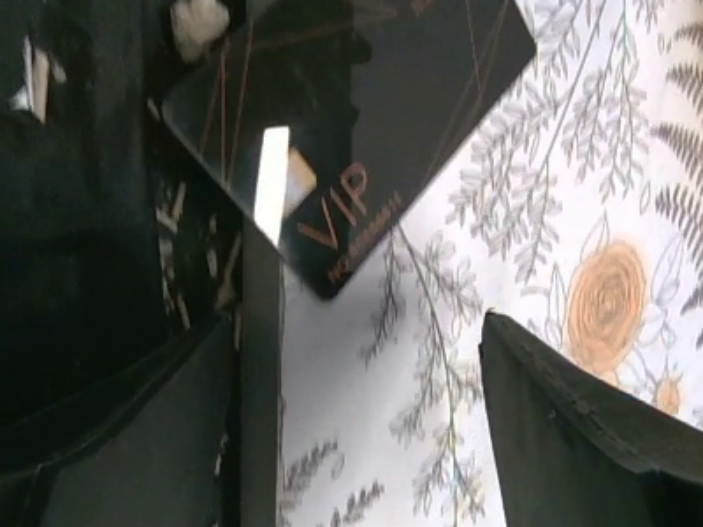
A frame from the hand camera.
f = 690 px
Verify: the spot at pixel 137,102 has smaller depth from the camera than the spot at pixel 689,21. Return a boolean. True
Of the spot at pixel 297,468 and the spot at pixel 649,450, which lies nearer to the camera? The spot at pixel 649,450.
what depth is the spot at pixel 317,150 at
[centimeters] Spell it out. Fourteen centimetres.
Distance of the spot at pixel 689,21 relative to the spot at pixel 470,452 in centimeters? Spell it out. Fifteen centimetres.
Is the camera closer to the spot at pixel 150,299 than to the spot at pixel 470,452? Return a boolean. True
Distance, the spot at pixel 649,450 to the spot at pixel 137,102 in centimeters? Spell it out. Ten centimetres.
